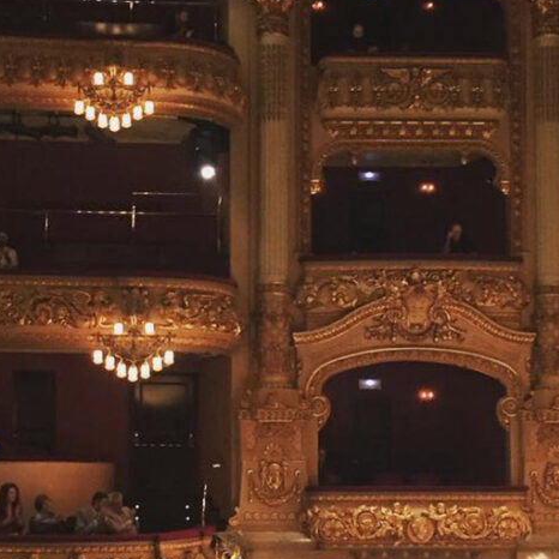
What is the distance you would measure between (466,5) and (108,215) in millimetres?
7094

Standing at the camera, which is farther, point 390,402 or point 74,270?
point 390,402

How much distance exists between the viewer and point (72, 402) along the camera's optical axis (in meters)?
21.2

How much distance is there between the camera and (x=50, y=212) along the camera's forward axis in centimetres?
2006

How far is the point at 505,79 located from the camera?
20663mm

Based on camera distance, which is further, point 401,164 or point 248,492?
point 401,164

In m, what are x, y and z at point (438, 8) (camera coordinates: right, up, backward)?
(2.53, 4.32, -23.66)

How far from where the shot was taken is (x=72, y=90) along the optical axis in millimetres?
19520

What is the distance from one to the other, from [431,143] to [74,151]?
5.34m

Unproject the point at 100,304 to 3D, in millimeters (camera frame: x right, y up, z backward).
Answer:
(-2367, -323, -19014)

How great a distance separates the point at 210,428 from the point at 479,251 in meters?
5.07

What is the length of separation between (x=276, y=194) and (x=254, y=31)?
2.40 metres

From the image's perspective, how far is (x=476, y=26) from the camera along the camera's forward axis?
2332cm

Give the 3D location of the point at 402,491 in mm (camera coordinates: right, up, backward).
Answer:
(1671, -2878, -19627)

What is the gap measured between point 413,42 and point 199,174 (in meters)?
4.45

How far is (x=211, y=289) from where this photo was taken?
19150mm

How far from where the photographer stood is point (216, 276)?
19.5 m

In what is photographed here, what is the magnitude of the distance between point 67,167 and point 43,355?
9.45 feet

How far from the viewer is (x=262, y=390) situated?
19692mm

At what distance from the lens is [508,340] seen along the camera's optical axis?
20.0 metres
